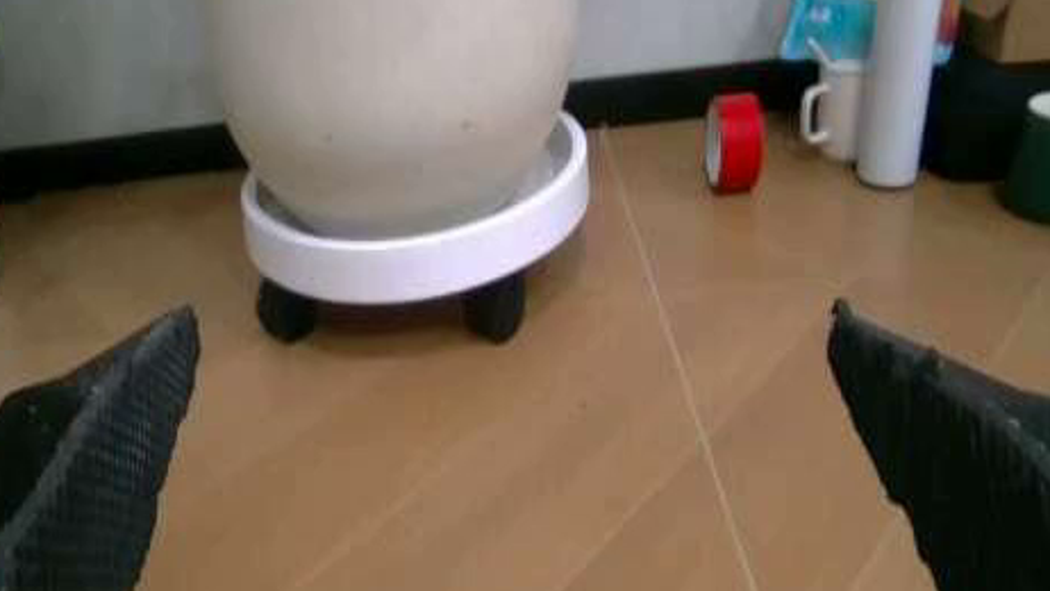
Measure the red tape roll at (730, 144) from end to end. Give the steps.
Physical size ~ 6.9 cm
Edges: (705, 144), (764, 144)
Apparent size = 764 - 705 = 59 px
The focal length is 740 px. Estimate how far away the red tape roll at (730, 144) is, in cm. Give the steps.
Distance from the camera = focal length * physical size / apparent size = 740 * 6.9 / 59 = 86.5 cm
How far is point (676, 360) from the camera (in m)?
0.70
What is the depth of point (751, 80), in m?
1.14
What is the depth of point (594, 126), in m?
1.17
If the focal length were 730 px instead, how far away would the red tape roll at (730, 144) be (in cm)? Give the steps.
Distance from the camera = focal length * physical size / apparent size = 730 * 6.9 / 59 = 85.4 cm
